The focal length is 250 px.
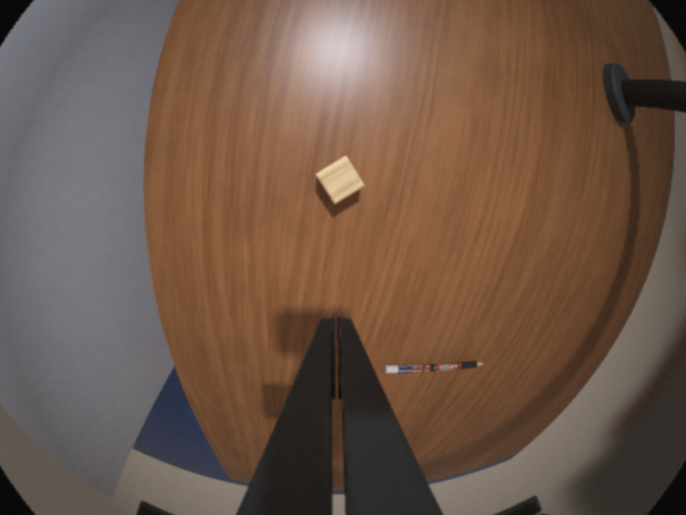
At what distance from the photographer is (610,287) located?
0.879 feet

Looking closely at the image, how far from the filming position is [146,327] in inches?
23.10

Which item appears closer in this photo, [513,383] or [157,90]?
[157,90]

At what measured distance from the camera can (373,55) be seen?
146 mm

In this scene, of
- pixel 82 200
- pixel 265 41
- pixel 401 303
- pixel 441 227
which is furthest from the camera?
pixel 82 200

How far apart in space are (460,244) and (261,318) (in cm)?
20.1

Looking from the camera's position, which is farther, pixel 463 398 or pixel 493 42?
pixel 463 398

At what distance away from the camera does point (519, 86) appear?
0.503ft

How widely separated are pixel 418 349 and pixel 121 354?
0.730 metres

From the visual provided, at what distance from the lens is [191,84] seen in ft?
0.463

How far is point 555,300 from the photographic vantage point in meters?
0.254

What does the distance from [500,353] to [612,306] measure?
35.1 centimetres

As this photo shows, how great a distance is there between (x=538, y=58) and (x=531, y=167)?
0.124 m

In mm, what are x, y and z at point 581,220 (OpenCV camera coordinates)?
(302, -46, 211)

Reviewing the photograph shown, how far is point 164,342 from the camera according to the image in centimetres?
69.8

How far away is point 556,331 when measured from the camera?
282 mm

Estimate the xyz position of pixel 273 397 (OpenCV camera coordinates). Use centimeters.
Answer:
(-8.9, 18.0, 27.7)
